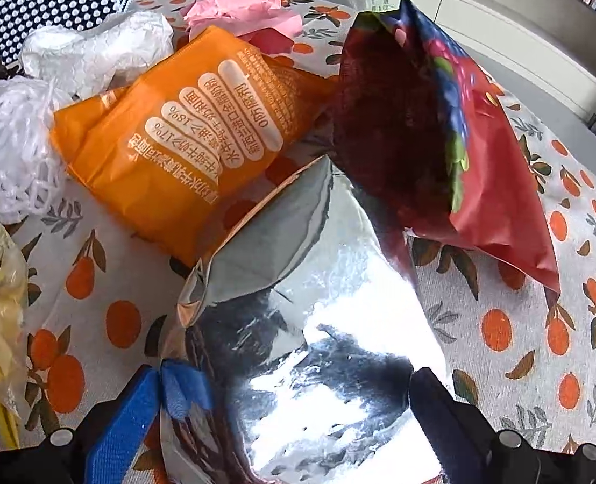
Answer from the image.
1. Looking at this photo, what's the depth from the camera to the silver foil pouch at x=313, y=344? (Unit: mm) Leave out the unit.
94
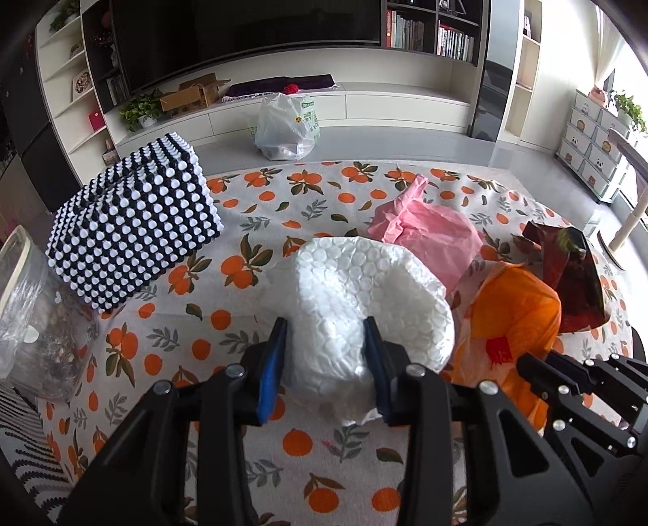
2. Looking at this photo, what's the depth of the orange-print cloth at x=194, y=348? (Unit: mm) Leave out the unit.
181
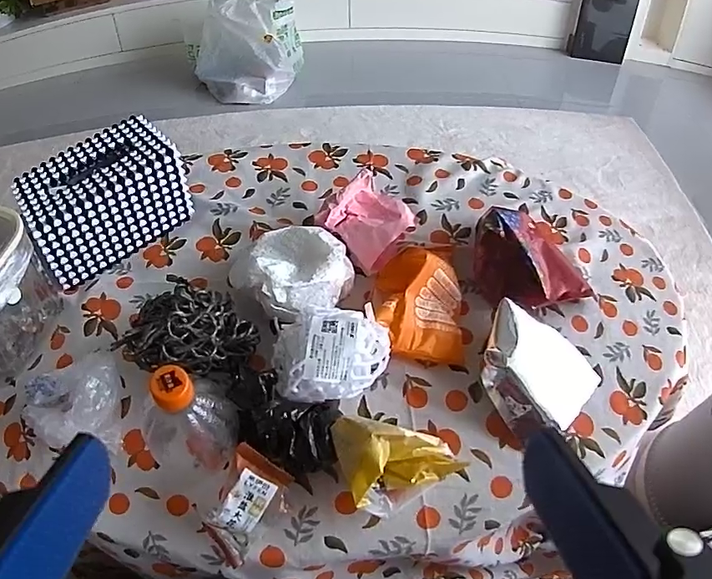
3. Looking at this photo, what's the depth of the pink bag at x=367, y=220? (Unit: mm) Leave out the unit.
557
